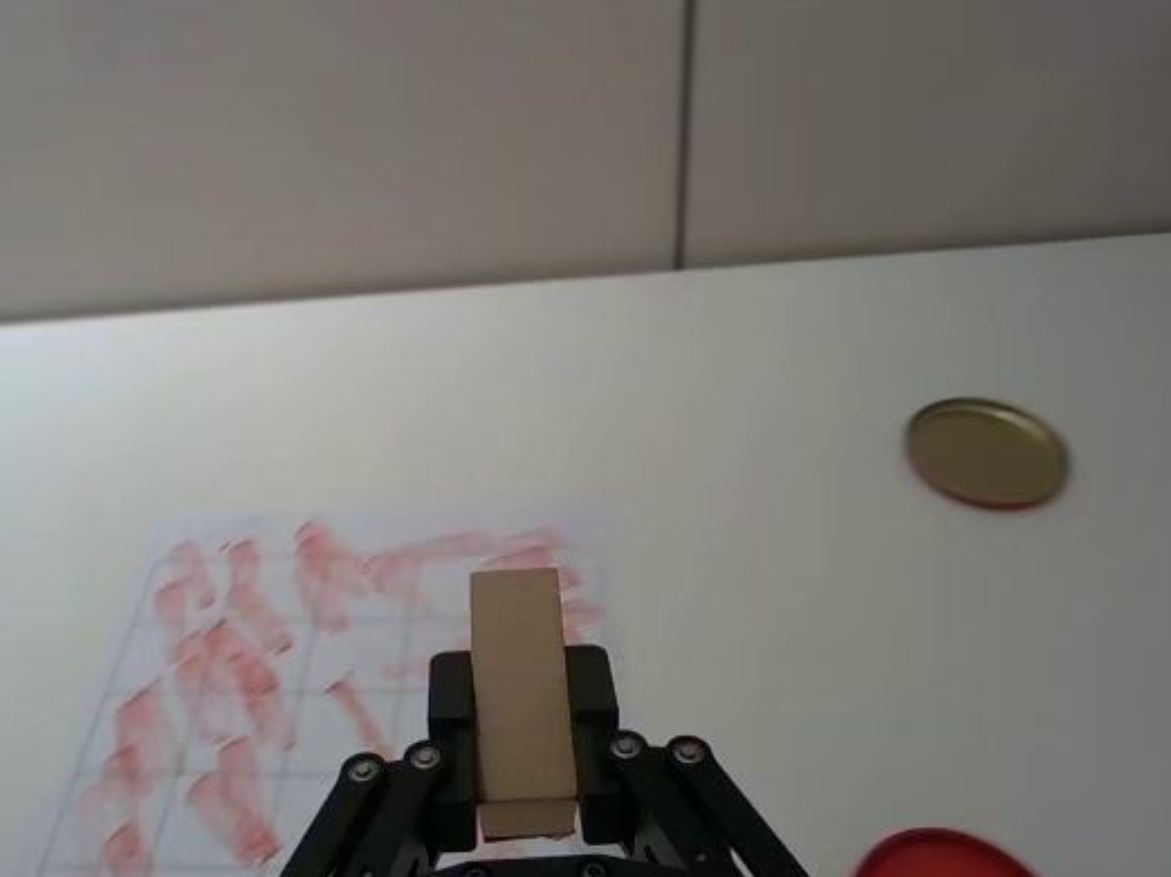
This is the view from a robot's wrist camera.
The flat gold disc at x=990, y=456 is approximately 7 centimetres in width.
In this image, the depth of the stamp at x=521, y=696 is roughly 16 centimetres.
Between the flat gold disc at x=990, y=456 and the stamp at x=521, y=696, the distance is 31 centimetres.
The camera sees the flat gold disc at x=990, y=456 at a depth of 38 centimetres.
